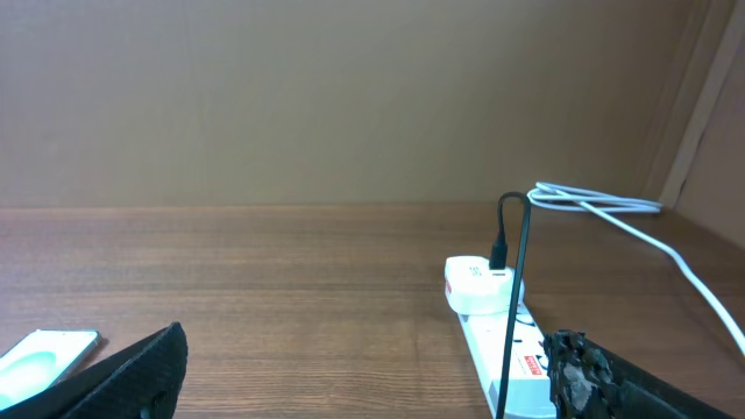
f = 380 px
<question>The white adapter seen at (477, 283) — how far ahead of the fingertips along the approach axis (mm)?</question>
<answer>217 millimetres along the approach axis.</answer>
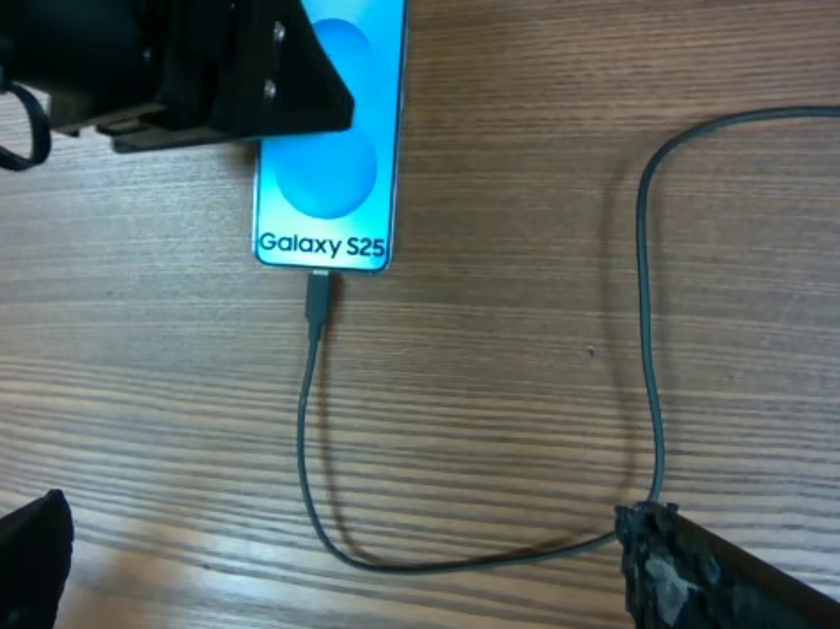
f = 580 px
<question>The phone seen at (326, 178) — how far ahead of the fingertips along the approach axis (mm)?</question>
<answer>219 millimetres along the approach axis.</answer>
